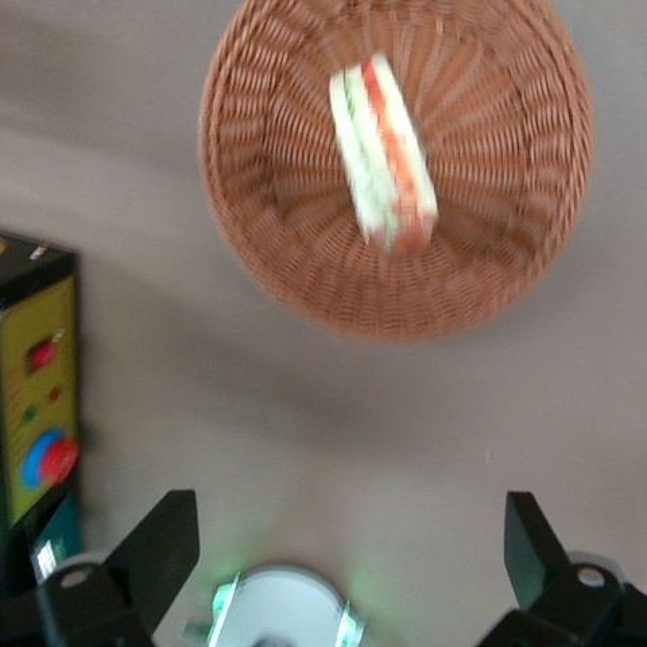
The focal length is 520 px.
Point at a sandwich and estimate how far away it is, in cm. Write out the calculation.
Location: (384, 154)
Opposite edges: (344, 163), (417, 144)
Apparent size = √((417 − 344)² + (163 − 144)²) = 75 px
Actual size ≈ 5.1 cm
Distance = focal length × actual size ÷ apparent size = 520 × 5.1 ÷ 75 = 35.4 cm
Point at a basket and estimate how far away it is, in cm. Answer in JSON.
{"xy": [499, 258], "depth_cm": 44.2}
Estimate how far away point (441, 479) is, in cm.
58.0
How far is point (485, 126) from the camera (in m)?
0.414
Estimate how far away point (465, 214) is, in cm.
44.2
